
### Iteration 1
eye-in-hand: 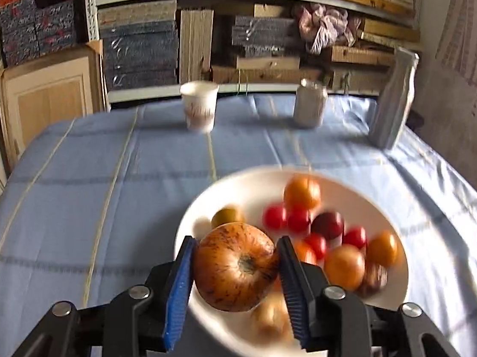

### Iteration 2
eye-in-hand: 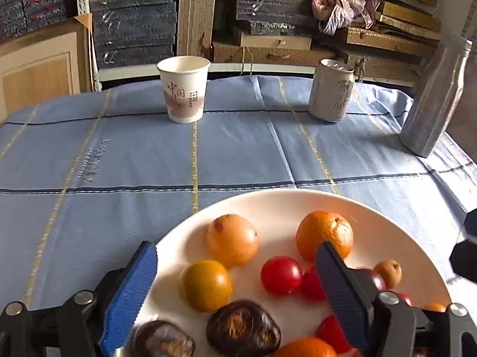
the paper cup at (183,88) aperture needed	6.0 cm
